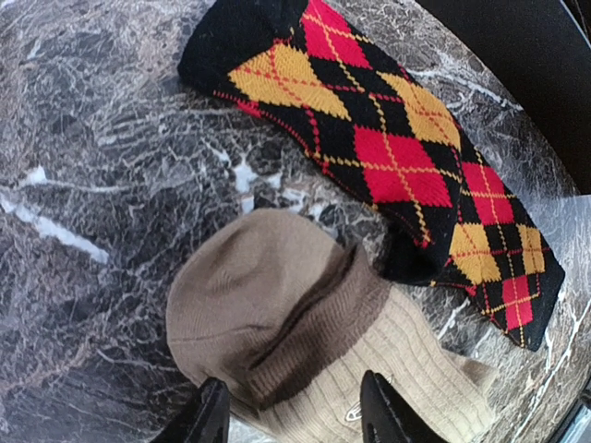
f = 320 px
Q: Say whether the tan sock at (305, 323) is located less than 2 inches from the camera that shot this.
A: no
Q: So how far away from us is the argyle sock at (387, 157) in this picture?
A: It's roughly 128 millimeters from the lens.
